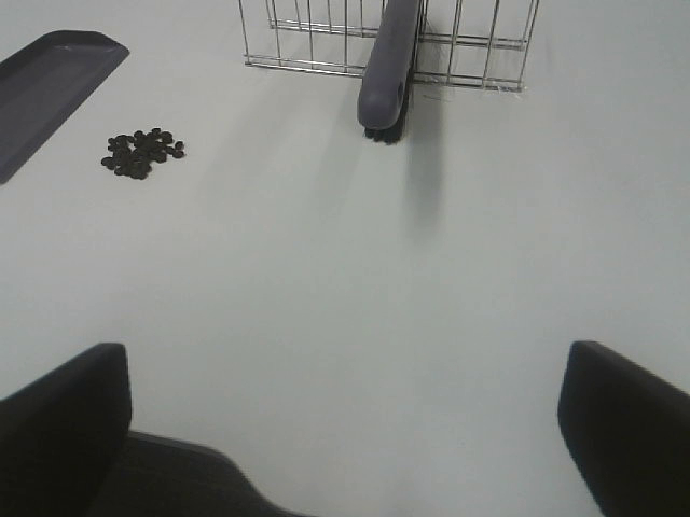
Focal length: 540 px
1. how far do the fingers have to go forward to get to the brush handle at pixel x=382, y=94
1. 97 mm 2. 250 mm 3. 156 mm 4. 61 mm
2. 250 mm
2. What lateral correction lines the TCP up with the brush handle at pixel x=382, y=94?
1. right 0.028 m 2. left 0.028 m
1. right 0.028 m
